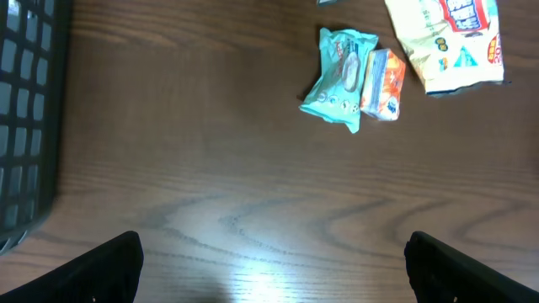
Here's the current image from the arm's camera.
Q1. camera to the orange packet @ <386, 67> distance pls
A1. 0.307 m

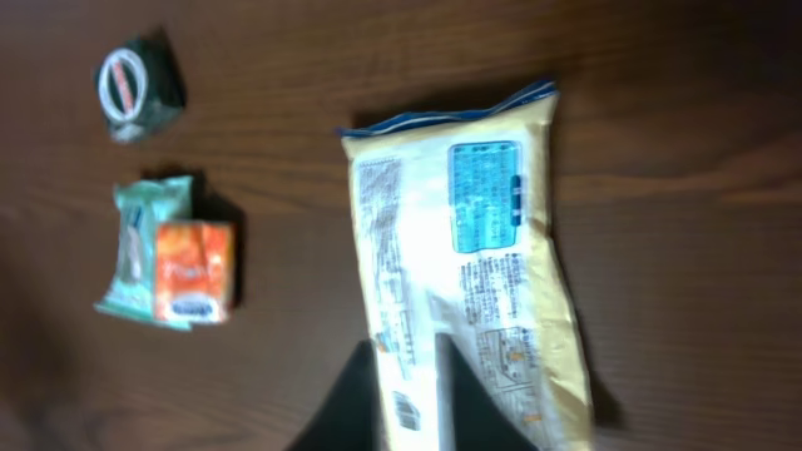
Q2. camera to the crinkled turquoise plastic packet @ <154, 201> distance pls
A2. 0.310 m

